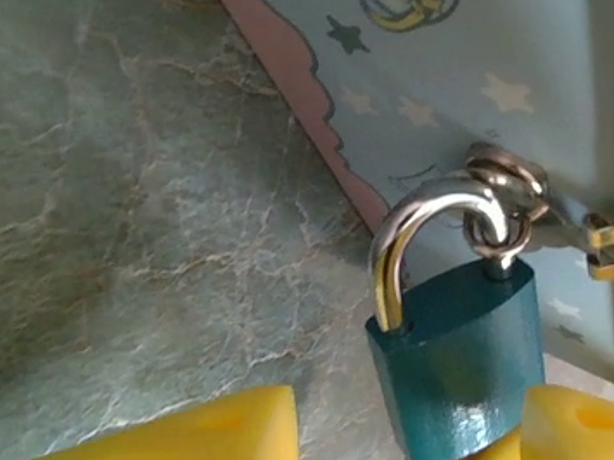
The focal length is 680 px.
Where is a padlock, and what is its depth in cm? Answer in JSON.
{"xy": [455, 345], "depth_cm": 8.9}
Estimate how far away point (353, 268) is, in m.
0.15
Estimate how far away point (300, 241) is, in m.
0.13
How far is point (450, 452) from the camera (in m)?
0.10
